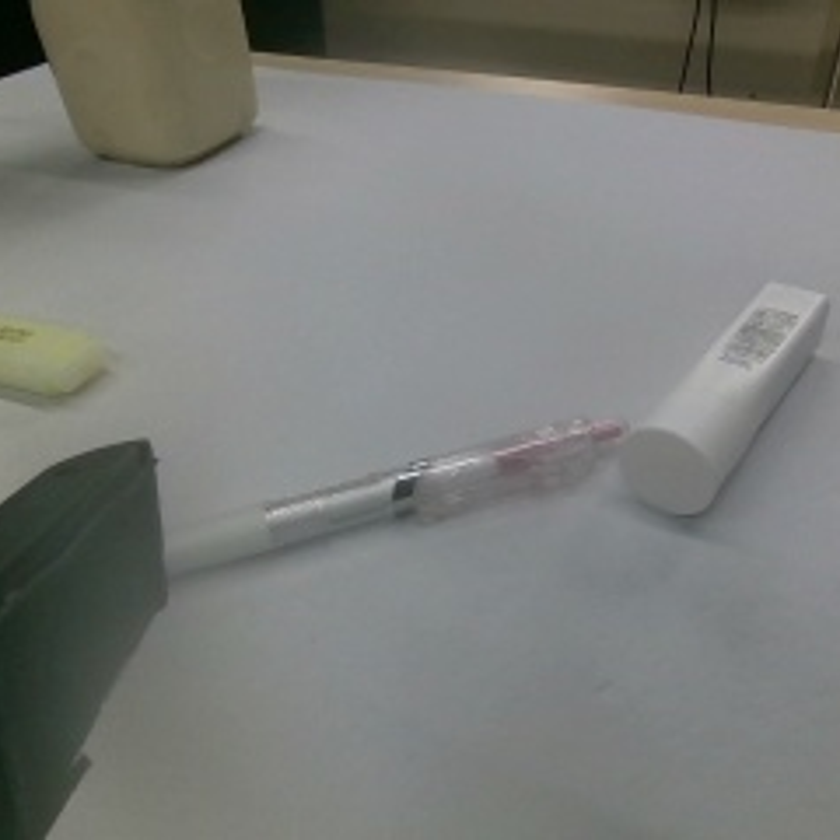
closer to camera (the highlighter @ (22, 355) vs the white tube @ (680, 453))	the white tube
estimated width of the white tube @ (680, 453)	22 mm
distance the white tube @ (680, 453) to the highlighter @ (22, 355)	199 mm
